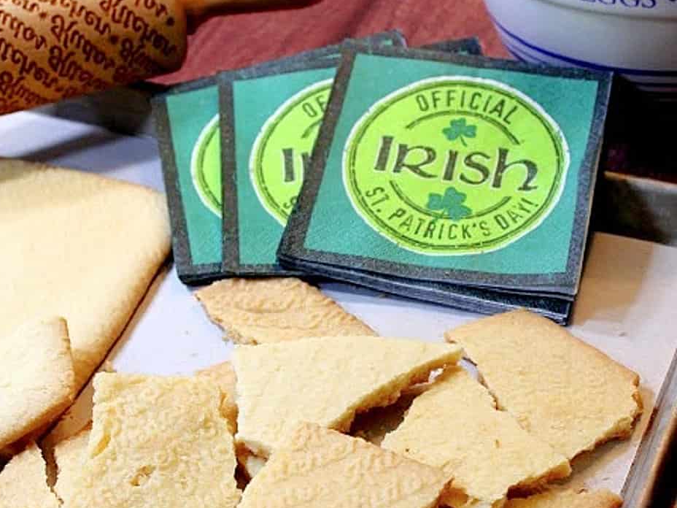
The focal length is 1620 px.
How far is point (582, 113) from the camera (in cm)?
76.1
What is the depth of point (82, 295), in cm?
75.2
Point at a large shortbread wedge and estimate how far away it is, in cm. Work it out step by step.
Position in the image: (325, 382)
Edge pixels: (238, 404), (459, 348)
Apparent span = √((459 − 238)² + (404 − 348)²) = 228 px
Physical span ≈ 9.6 cm
Depth = focal length × physical span ÷ apparent span = 1620 × 9.6 ÷ 228 = 68.2 cm
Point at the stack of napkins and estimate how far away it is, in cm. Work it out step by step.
Position in the image: (389, 172)
Edge pixels: (162, 158), (593, 182)
Apparent span = √((593 − 162)² + (182 − 158)²) = 432 px
Physical span ≈ 20.4 cm
Depth = focal length × physical span ÷ apparent span = 1620 × 20.4 ÷ 432 = 76.5 cm
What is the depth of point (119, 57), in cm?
82.5
